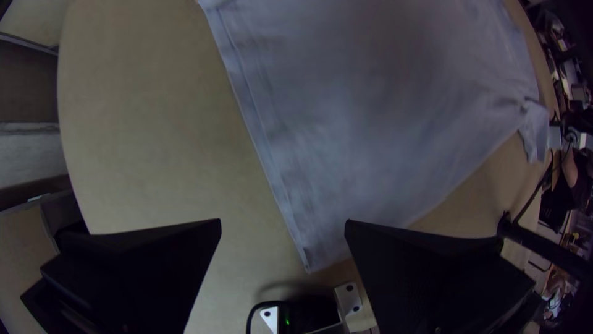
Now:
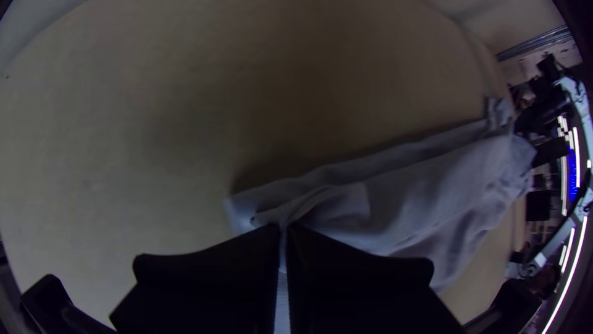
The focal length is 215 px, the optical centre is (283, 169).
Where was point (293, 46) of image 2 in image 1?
out of view
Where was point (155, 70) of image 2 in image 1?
out of view
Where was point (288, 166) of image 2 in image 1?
out of view
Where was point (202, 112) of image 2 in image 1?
out of view
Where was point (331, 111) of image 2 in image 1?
out of view
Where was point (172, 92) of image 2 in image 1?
out of view
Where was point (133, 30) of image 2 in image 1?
out of view
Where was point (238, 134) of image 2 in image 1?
out of view
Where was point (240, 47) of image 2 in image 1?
out of view
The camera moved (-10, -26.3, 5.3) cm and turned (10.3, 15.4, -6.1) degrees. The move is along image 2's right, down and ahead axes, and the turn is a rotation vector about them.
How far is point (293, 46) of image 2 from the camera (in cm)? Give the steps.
Match in image 1: out of view, so can't triangulate
Depth ≈ 14.1 cm
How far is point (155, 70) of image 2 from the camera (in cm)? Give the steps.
Match in image 1: out of view, so can't triangulate
Depth ≈ 11.2 cm
